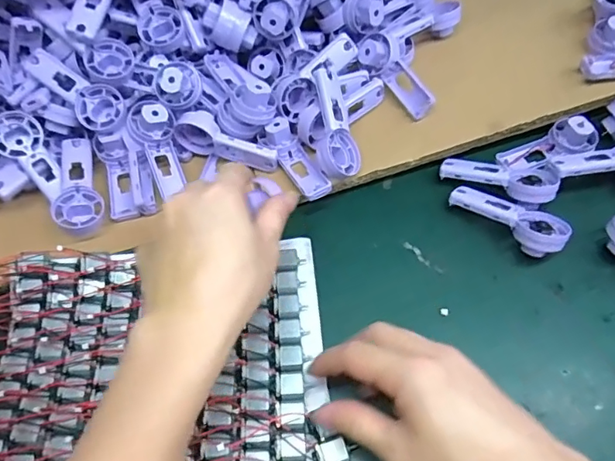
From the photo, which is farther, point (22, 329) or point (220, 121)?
point (220, 121)

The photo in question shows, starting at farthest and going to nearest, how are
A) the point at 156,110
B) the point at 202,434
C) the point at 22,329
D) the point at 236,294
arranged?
1. the point at 156,110
2. the point at 22,329
3. the point at 202,434
4. the point at 236,294

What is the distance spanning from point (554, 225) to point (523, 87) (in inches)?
5.71

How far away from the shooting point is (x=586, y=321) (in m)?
0.376

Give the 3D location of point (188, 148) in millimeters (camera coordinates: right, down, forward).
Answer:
(-107, -74, 452)

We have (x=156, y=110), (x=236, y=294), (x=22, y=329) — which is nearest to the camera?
(x=236, y=294)

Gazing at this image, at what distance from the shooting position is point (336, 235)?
1.396 ft

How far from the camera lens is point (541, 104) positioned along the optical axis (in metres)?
0.444

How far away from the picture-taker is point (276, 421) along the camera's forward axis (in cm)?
33.9

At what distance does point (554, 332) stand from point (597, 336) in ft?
0.096

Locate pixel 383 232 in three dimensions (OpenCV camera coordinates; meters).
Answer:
(0.064, 0.002, 0.425)

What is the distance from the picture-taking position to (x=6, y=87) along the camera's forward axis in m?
0.431

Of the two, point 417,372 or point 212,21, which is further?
point 212,21

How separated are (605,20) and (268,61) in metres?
0.313

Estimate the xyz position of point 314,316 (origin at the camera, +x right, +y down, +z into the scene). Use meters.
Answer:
(0.005, 0.067, 0.389)

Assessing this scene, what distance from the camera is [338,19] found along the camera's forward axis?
1.550 feet

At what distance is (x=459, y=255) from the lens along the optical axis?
0.407 m

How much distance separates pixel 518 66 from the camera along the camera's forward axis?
0.472 m

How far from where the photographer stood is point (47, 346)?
376 millimetres

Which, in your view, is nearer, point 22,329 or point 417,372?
point 417,372

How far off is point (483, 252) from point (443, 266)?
0.114 feet

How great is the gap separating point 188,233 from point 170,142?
187 millimetres

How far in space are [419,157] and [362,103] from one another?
2.81 inches
